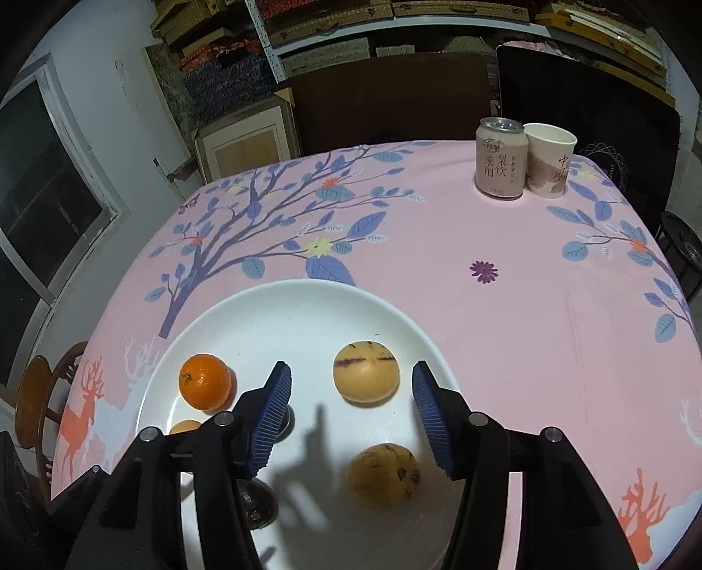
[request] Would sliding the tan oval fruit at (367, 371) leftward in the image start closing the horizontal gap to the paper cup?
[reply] no
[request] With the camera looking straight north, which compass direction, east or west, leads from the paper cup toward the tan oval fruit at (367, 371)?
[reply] west
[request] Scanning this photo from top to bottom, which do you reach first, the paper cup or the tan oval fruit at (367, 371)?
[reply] the paper cup
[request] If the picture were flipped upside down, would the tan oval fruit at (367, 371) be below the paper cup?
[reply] no
